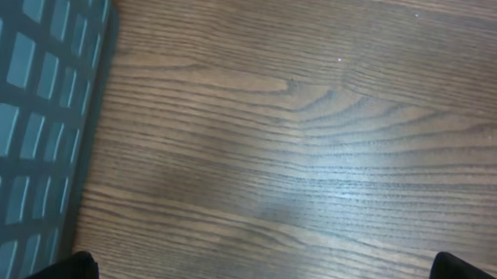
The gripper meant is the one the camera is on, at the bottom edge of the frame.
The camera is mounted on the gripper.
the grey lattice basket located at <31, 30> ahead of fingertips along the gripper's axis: 4.1 inches.
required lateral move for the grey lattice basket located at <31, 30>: Left.
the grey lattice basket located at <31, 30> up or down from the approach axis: Up.
